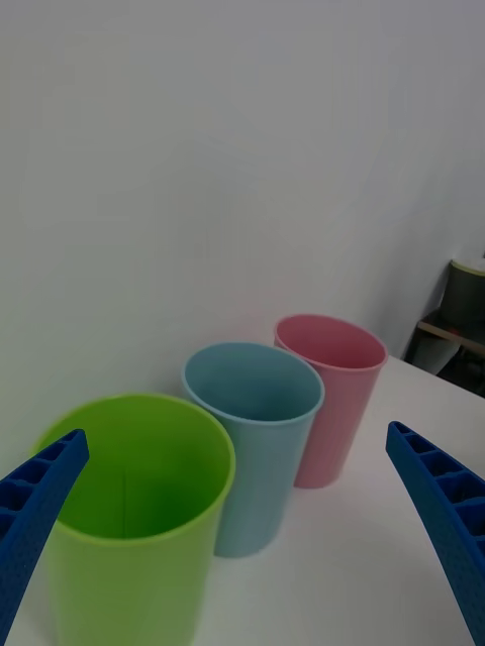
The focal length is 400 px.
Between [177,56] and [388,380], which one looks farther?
[388,380]

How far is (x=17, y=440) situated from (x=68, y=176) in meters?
0.30

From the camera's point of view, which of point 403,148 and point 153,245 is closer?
point 153,245

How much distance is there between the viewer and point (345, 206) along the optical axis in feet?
2.55

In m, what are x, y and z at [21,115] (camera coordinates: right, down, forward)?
(-0.184, -0.176, 0.330)

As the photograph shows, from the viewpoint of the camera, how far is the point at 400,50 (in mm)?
706

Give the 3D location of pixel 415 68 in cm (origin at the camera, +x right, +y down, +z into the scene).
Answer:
(34.2, -50.4, 76.9)

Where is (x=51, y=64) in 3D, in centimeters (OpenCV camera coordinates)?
(-16.0, -22.0, 33.0)

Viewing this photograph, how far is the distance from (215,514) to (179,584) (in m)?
0.07

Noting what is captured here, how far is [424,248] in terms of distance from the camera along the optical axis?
125.3 cm

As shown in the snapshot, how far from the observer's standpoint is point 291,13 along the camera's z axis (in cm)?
49.4

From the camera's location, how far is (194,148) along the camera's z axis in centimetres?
46.8

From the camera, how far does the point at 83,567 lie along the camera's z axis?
0.896ft

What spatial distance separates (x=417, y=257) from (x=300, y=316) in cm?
78.6

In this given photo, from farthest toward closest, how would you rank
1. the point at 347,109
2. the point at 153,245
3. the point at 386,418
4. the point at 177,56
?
the point at 386,418 → the point at 347,109 → the point at 153,245 → the point at 177,56

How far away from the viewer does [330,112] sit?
2.068 feet

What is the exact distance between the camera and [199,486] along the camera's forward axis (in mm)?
413

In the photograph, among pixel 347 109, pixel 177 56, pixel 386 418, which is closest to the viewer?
pixel 177 56

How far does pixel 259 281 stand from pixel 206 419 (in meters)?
0.33

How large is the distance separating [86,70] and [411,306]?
1.30 metres

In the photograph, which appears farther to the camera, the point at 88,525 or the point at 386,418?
the point at 386,418

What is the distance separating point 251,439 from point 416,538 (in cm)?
33.3

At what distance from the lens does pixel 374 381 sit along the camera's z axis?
1.764 ft
